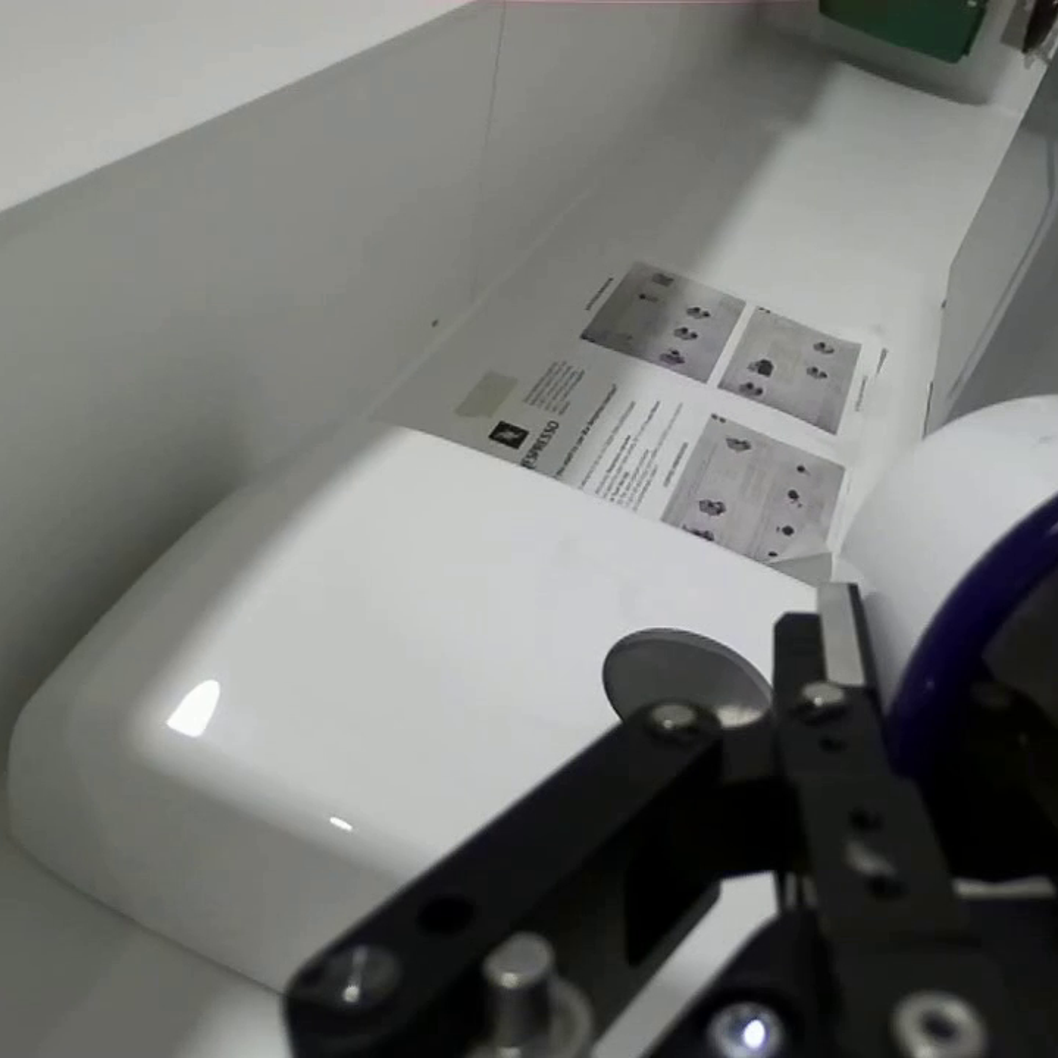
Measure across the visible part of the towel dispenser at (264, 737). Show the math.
Physical size ≈ 29.7 cm
Edges: (62, 870), (615, 507)
Size in the image = √((615 - 62)² + (870 - 507)²) = 661 px
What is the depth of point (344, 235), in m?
0.58
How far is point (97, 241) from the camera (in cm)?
38.1
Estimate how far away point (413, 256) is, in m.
0.70
